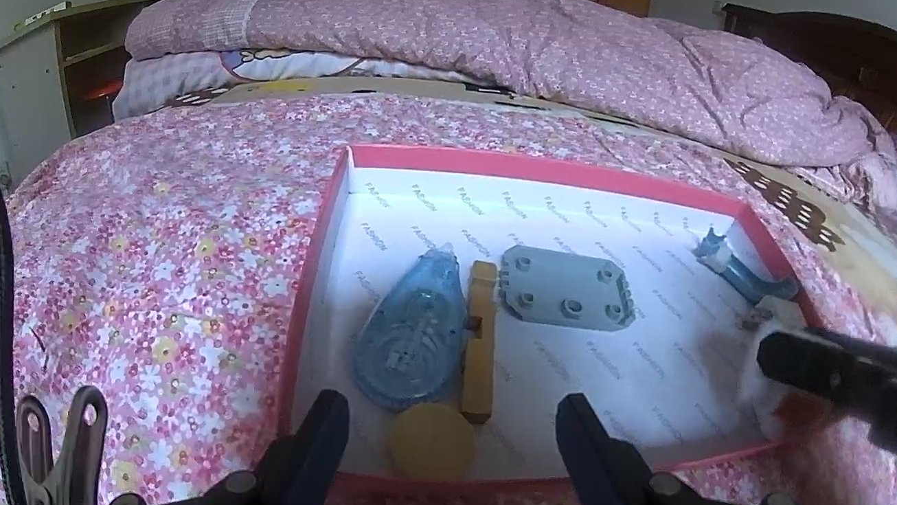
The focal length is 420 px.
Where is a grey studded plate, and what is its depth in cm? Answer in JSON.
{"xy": [566, 288], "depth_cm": 20.1}
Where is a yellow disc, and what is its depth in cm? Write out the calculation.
Location: (430, 440)
Opposite edges: (385, 441), (476, 441)
Apparent size = 476 - 385 = 91 px
True size ~ 3.1 cm
Depth = focal length * true size / apparent size = 420 * 3.1 / 91 = 14.3 cm
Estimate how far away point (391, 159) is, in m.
0.225
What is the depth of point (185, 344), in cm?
16.0
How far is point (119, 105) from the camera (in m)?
0.572
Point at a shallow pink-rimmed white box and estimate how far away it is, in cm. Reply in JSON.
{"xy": [320, 227], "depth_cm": 17.6}
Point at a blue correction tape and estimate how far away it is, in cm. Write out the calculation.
Location: (408, 334)
Opposite edges: (376, 304), (461, 358)
Apparent size = sqrt((461 - 376)**2 + (358 - 304)**2) = 101 px
True size ~ 4.0 cm
Depth = focal length * true size / apparent size = 420 * 4.0 / 101 = 16.6 cm
